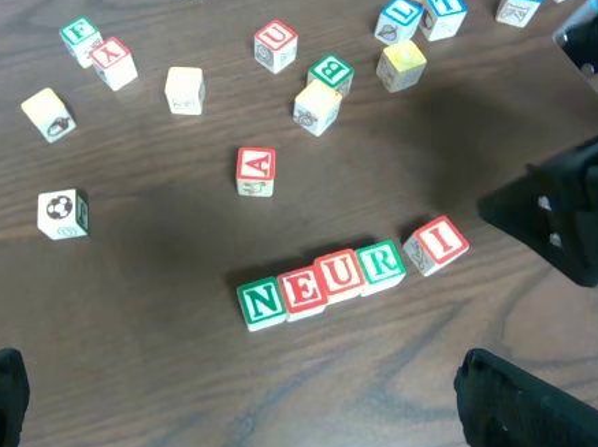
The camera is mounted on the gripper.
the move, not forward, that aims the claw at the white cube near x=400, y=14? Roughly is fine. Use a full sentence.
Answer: To line the gripper up with the white cube near x=400, y=14, it should move 15 centimeters right and 6 centimeters up.
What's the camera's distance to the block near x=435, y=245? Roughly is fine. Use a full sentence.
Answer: From the lens, the block near x=435, y=245 is about 32 centimeters away.
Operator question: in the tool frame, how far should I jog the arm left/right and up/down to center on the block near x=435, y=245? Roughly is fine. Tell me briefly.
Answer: You'd move 15 centimeters right and 9 centimeters down.
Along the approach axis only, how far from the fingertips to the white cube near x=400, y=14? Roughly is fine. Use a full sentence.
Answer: Along the tool axis, the white cube near x=400, y=14 sits beyond the tool tip by 39 centimeters.
